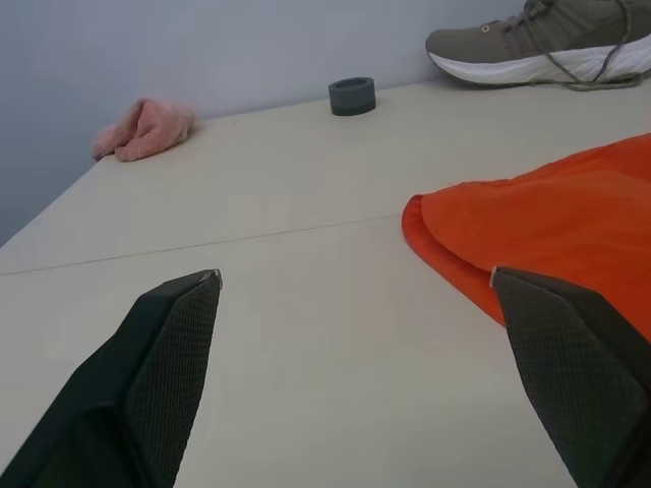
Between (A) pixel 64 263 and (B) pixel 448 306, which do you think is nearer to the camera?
(B) pixel 448 306

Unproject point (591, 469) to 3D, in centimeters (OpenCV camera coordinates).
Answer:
(4.5, 3.8, 6.8)

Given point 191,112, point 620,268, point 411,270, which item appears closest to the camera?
point 620,268

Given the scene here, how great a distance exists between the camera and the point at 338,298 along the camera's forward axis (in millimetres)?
245

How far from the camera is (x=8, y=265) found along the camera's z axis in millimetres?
361

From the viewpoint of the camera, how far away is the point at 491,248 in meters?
0.23

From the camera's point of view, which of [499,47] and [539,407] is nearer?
[539,407]

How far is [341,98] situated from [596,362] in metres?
0.51

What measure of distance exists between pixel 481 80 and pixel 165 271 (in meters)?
0.45

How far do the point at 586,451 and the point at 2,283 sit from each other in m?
0.42

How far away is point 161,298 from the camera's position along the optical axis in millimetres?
77

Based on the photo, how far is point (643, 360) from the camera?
6.1 cm

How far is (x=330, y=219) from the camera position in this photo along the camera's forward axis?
1.062 feet

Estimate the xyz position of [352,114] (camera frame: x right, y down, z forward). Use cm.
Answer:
(3.6, -17.6, 53.7)

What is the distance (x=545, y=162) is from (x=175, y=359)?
1.161 feet

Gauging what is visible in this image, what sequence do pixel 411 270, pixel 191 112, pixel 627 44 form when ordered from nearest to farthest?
pixel 411 270, pixel 627 44, pixel 191 112

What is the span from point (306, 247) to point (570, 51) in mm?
409

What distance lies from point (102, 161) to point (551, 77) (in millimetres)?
614

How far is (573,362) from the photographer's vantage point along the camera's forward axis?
72 millimetres

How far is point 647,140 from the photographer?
251 millimetres

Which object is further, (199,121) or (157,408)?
(199,121)

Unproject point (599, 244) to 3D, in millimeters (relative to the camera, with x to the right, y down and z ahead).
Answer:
(134, -1, 194)

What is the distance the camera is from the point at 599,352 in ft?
0.21
